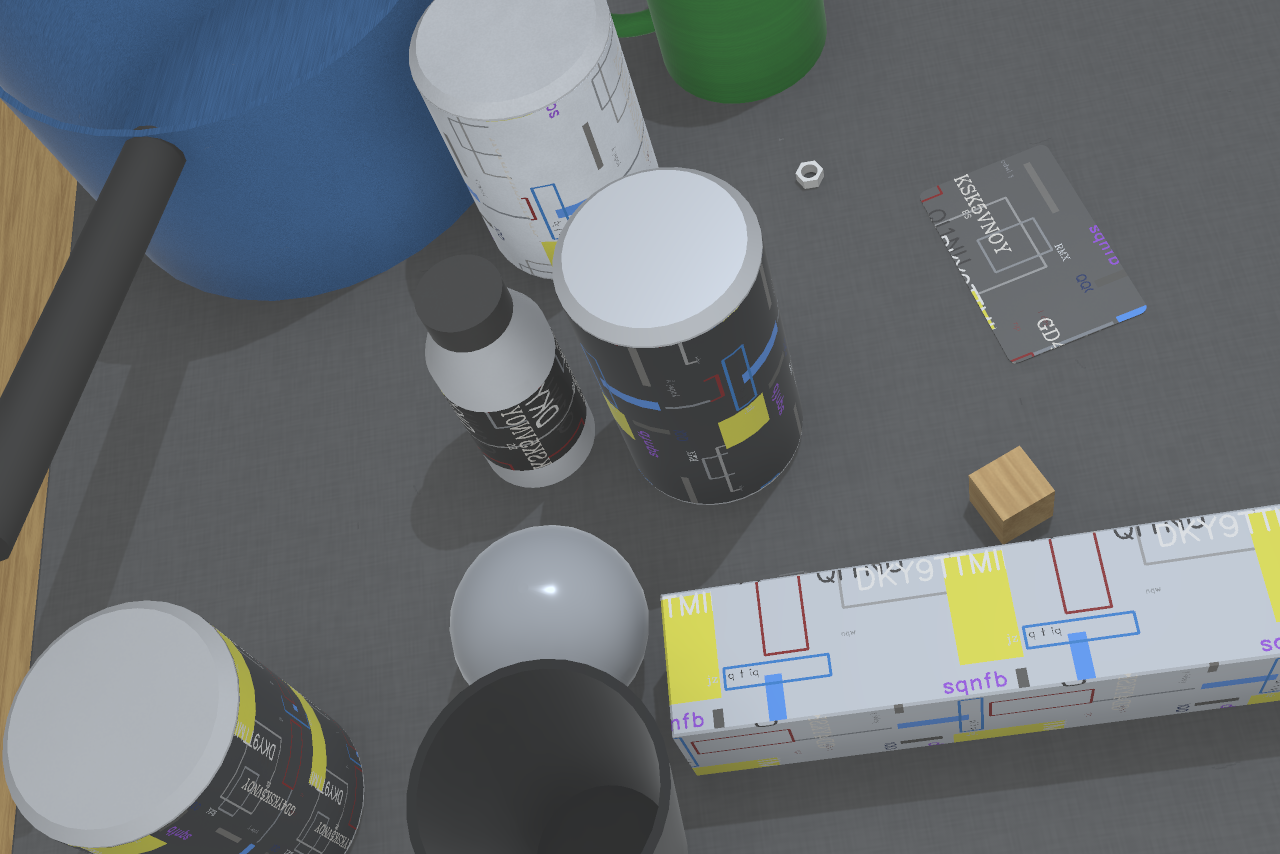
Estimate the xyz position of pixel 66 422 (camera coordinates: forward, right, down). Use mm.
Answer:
(476, -180, -1)

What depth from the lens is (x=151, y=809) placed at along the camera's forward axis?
423 millimetres

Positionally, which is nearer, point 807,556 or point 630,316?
point 630,316

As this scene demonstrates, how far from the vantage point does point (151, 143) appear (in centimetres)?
53.8

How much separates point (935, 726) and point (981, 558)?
0.055m

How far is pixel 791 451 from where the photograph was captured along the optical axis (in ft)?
1.798

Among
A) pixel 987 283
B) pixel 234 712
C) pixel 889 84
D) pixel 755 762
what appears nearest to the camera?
pixel 234 712

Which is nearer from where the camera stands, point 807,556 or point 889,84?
point 807,556

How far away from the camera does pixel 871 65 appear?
63.3cm

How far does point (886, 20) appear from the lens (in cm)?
64.3

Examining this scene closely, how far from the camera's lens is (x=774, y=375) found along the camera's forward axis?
1.645ft

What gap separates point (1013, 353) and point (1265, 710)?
15.2 centimetres

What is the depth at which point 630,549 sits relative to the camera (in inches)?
21.75

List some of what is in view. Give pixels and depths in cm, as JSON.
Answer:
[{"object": "nut", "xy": [809, 168], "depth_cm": 61.2}, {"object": "ball", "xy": [549, 605], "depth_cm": 47.7}]

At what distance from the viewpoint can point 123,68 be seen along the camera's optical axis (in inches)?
27.43

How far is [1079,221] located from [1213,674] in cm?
19.7

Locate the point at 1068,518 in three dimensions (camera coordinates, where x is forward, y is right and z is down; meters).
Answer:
(0.524, 0.148, 0.032)

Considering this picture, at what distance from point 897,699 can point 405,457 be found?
22.6 cm
